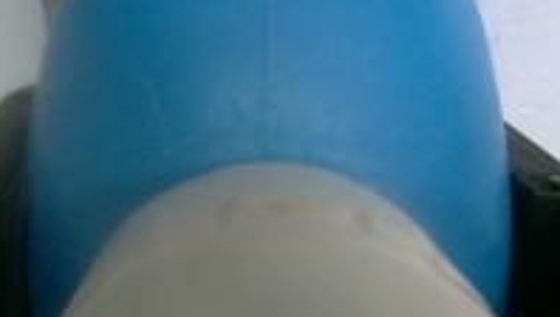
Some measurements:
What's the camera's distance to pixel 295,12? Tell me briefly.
0.074 m or so.
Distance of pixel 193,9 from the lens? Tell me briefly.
Close to 0.073 m.
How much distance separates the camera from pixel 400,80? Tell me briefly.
Looks like 0.076 m.
